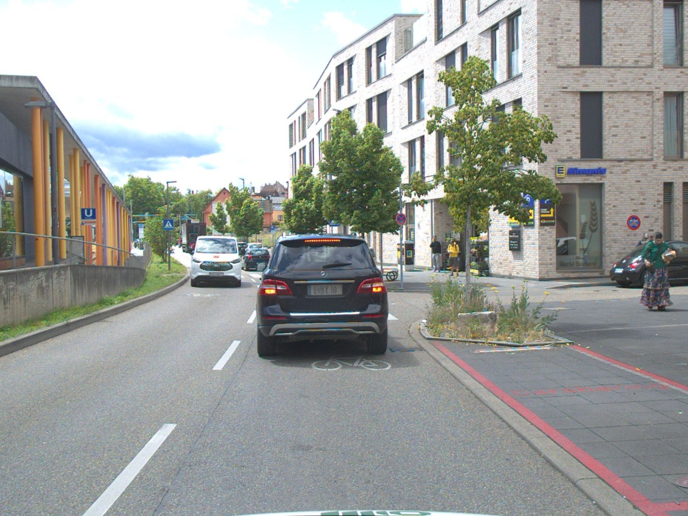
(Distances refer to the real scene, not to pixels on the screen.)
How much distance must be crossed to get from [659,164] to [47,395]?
2566 centimetres

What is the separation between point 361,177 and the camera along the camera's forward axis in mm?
26782

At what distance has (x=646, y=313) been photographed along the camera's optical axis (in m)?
13.8

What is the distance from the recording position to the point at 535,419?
6.13 metres

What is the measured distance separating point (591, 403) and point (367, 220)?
66.3 ft

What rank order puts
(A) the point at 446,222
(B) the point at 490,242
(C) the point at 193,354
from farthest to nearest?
1. (A) the point at 446,222
2. (B) the point at 490,242
3. (C) the point at 193,354

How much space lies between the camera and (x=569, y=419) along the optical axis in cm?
612

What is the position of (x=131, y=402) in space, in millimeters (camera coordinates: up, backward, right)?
(-1379, -6943, -2127)

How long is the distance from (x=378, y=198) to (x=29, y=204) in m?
13.9

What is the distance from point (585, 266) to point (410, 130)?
15839 mm

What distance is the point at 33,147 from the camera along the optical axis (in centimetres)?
2720

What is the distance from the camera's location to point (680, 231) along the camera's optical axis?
2725 cm

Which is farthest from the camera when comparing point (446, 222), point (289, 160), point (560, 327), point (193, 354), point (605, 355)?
point (289, 160)

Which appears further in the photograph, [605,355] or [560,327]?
[560,327]

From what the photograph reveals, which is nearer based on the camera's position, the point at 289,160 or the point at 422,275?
the point at 422,275

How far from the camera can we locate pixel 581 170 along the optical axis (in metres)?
26.5

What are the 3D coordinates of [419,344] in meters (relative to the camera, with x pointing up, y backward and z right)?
(-1.33, -11.24, 1.22)

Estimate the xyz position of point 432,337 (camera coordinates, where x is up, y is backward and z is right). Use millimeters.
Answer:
(-1250, -11487, 1468)

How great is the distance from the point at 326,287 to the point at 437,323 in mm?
4031

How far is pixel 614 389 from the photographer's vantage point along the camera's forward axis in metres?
7.23

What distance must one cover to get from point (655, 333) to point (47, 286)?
11292 mm

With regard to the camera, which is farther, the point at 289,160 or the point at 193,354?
the point at 289,160

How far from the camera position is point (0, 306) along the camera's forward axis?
1208 cm
